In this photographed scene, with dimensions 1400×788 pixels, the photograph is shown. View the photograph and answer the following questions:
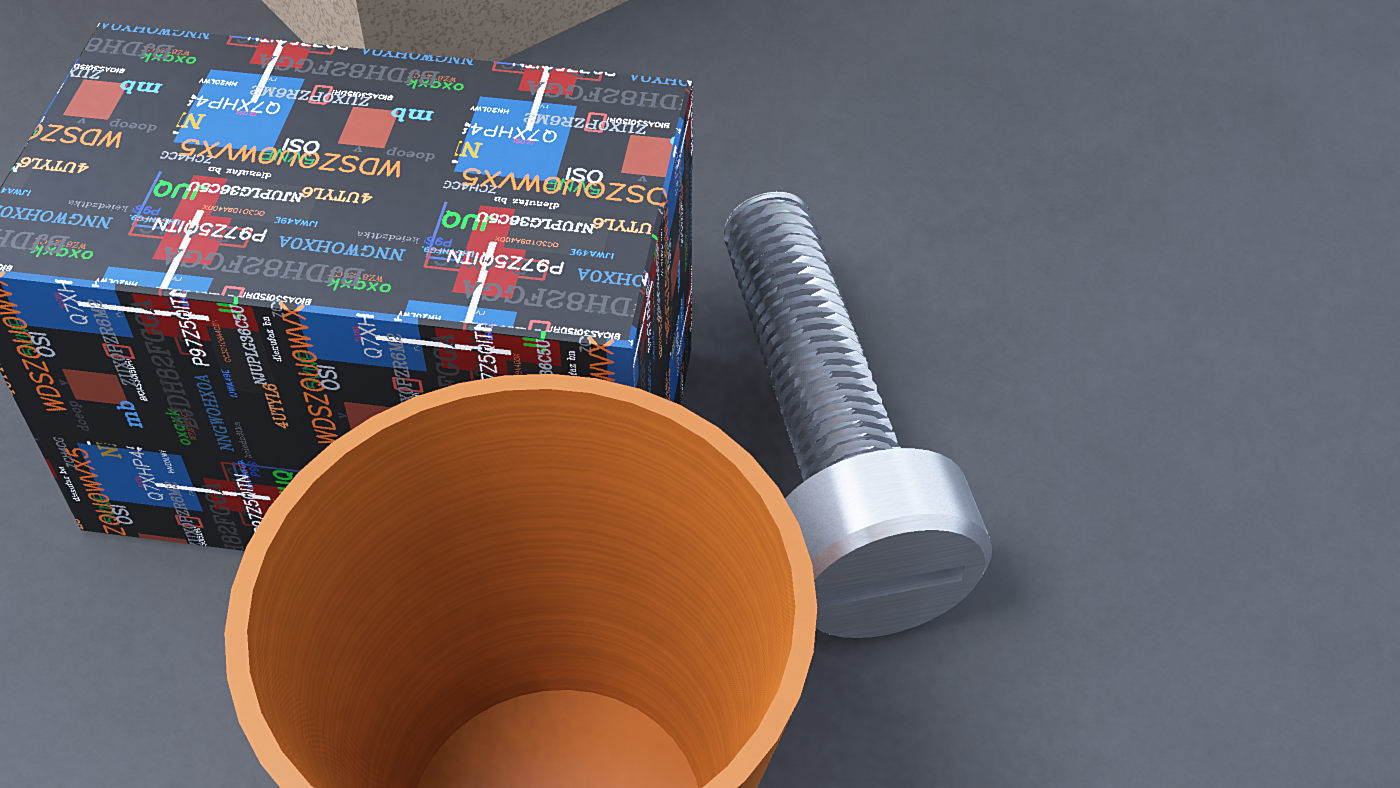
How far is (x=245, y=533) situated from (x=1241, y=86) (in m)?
0.266

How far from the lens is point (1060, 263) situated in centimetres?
37.0

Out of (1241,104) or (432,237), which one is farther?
(1241,104)

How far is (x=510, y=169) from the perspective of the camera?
27.9 centimetres

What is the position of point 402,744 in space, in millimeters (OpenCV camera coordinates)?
(-51, 60, 276)

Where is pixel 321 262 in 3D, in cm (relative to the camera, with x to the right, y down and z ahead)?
(-6.2, -2.1, 26.4)

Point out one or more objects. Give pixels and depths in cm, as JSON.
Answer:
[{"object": "box", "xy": [320, 257], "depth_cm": 26.5}]

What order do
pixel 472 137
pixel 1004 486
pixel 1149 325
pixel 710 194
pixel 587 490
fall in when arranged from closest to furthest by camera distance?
1. pixel 587 490
2. pixel 472 137
3. pixel 1004 486
4. pixel 1149 325
5. pixel 710 194

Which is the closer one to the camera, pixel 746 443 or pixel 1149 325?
pixel 746 443

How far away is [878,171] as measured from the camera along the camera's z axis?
38.9cm

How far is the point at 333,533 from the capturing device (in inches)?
9.61

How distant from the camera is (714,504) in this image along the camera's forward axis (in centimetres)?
24.8

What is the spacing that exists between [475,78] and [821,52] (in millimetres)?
146

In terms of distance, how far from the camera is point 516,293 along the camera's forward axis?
260 millimetres

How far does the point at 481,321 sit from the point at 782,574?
64 millimetres

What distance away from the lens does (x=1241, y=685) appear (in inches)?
11.87

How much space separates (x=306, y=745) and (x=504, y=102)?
0.392 feet

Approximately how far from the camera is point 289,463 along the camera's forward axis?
292 mm
